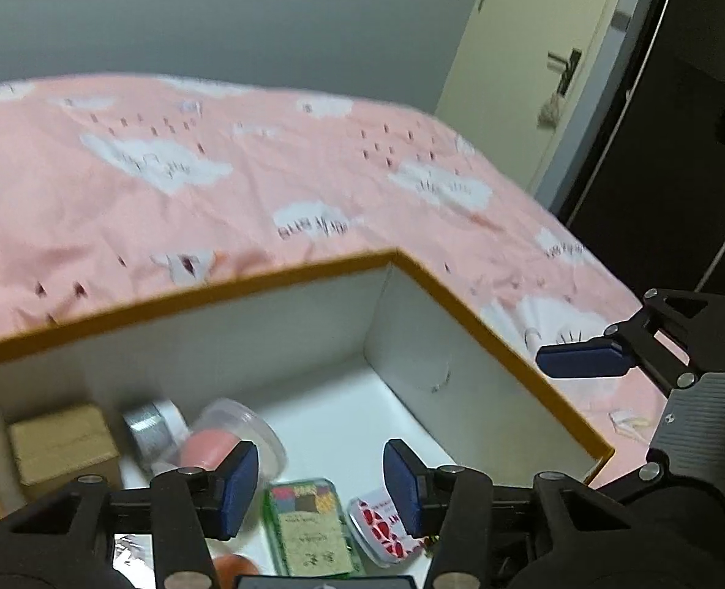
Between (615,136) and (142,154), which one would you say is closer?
(142,154)

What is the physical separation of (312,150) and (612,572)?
88.9 centimetres

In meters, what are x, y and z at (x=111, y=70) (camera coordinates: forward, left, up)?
(1.561, 1.027, 0.989)

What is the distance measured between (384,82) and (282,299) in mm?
2314

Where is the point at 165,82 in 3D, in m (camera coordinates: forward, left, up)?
(0.989, 0.479, 0.547)

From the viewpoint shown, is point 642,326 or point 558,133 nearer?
point 642,326

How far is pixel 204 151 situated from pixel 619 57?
1.907 metres

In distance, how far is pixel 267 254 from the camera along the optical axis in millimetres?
533

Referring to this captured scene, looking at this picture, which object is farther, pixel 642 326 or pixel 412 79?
pixel 412 79

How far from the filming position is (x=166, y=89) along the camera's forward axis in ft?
3.091

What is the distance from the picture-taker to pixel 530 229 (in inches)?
34.24

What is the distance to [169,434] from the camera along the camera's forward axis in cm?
25.1

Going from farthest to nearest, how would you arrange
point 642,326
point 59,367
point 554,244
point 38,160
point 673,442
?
point 554,244 > point 38,160 > point 59,367 > point 642,326 > point 673,442

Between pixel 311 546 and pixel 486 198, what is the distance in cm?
81.0

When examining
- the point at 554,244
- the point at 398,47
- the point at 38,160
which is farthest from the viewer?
the point at 398,47

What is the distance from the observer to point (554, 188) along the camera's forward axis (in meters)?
2.017

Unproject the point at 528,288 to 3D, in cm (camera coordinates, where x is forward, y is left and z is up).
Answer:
(54.2, -20.6, 1.0)

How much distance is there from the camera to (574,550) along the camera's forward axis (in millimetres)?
62

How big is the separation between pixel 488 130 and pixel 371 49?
2.410 feet

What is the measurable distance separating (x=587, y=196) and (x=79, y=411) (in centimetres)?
218.9

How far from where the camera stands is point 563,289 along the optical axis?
0.716 m

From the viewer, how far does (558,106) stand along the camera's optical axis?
1921mm

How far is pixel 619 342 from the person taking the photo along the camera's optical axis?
18.2 cm
